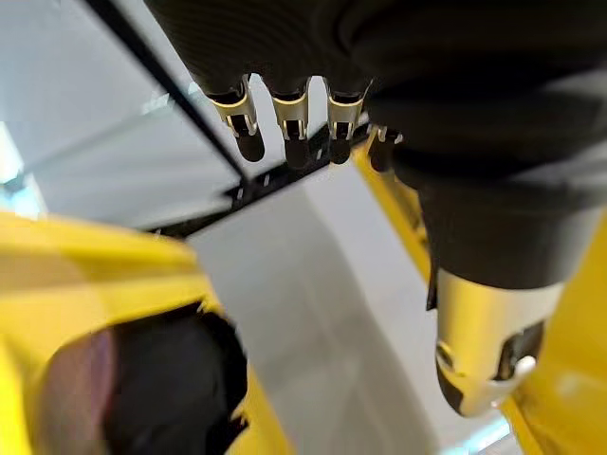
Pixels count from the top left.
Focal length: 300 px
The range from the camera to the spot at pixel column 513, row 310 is 0.081 m.
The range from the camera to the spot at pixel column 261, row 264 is 0.721 m.
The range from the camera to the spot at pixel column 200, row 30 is 0.076 m.
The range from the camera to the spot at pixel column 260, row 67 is 0.086 m.
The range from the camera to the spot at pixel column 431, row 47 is 0.055 m.
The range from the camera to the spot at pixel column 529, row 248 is 0.067 m.
